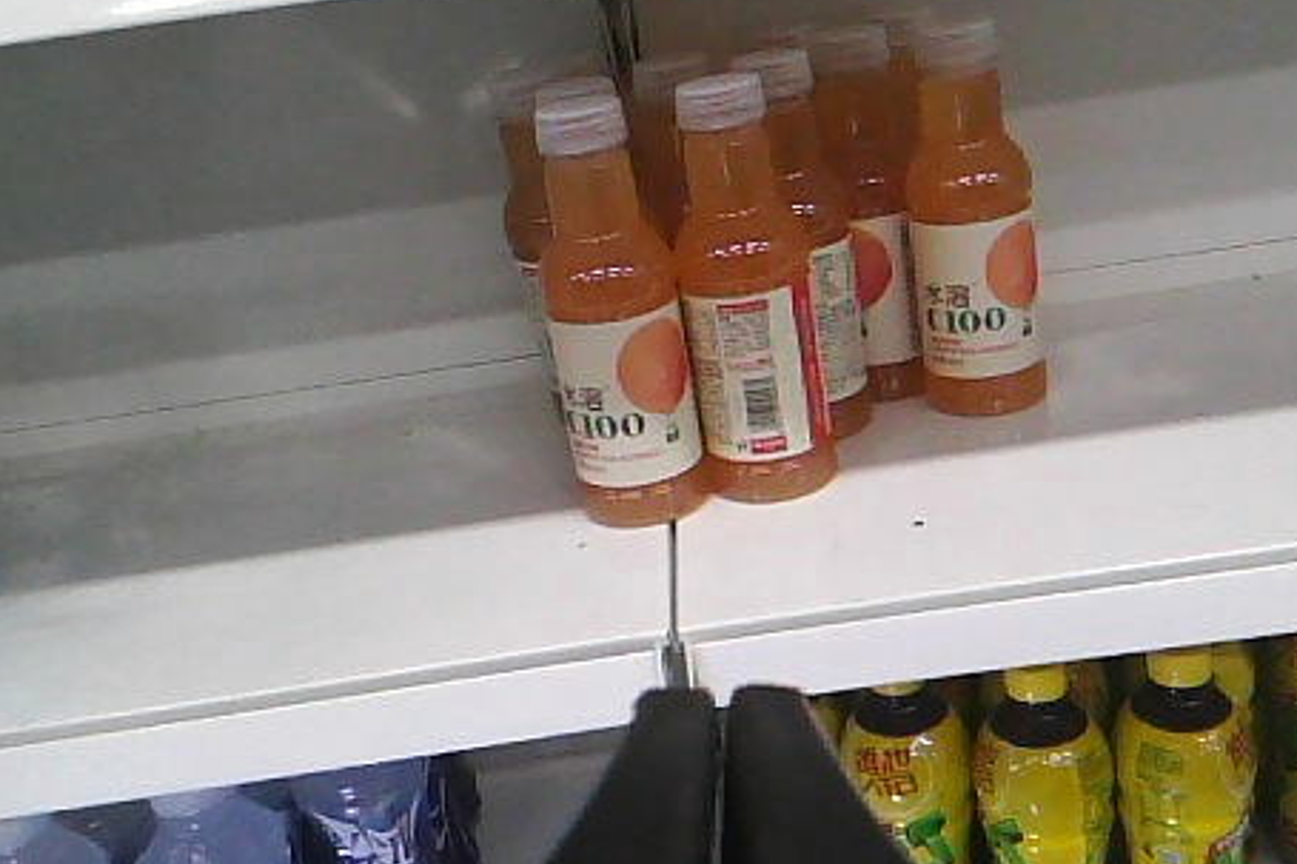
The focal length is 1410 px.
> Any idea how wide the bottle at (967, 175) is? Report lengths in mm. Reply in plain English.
The breadth of the bottle at (967, 175) is about 57mm.
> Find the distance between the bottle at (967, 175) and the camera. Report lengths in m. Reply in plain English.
The distance from the camera to the bottle at (967, 175) is 0.693m.
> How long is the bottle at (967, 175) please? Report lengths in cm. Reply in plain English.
The longest side of the bottle at (967, 175) is approximately 19.6cm.
